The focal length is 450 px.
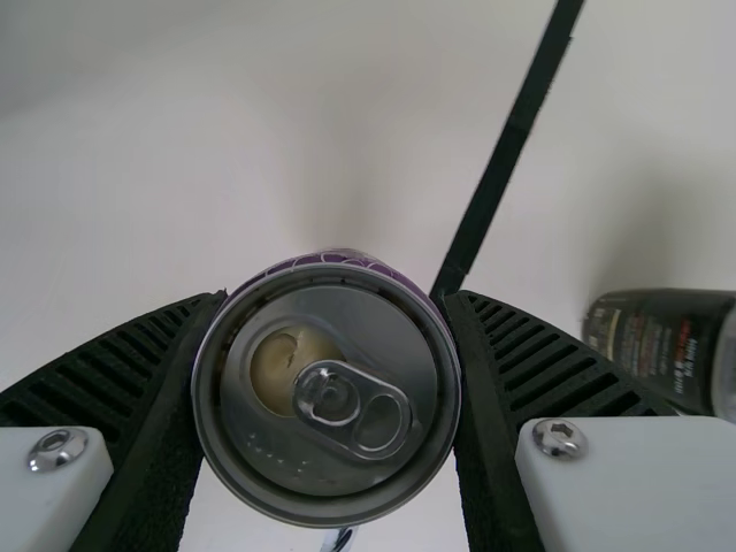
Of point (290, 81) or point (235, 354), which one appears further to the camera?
point (290, 81)

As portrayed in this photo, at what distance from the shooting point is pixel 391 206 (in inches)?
11.94

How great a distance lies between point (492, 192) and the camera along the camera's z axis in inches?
12.04

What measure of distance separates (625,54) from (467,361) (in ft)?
1.041

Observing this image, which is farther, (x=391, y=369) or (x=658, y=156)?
(x=658, y=156)

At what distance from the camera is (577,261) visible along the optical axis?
0.309 m

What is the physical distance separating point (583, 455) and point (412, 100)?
279 millimetres

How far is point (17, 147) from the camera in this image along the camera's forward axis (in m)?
0.294

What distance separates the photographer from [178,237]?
298 mm

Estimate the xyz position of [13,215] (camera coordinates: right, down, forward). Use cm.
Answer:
(-23.4, -3.9, 29.5)

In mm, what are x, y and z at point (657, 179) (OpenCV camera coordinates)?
(200, -66, 310)

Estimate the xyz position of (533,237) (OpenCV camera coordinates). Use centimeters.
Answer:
(11.2, -2.6, 30.8)

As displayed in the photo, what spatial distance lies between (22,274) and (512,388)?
332 mm

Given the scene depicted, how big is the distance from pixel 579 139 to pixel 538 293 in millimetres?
109

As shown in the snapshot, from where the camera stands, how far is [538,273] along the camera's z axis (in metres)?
0.308

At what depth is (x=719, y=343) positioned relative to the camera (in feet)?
0.634

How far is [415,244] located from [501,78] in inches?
4.99

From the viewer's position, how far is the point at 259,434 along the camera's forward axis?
3.62 inches

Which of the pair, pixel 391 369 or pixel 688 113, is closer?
pixel 391 369

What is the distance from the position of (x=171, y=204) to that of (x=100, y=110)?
0.254ft

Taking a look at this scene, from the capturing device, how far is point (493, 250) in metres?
0.307
